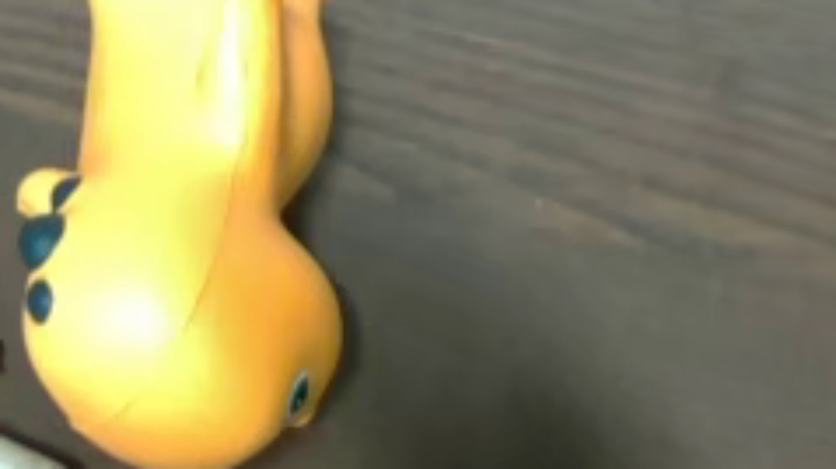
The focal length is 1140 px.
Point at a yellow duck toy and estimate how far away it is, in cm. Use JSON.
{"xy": [180, 323], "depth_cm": 22.4}
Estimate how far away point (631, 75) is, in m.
0.361
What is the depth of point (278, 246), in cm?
24.7
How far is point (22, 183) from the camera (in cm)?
28.4
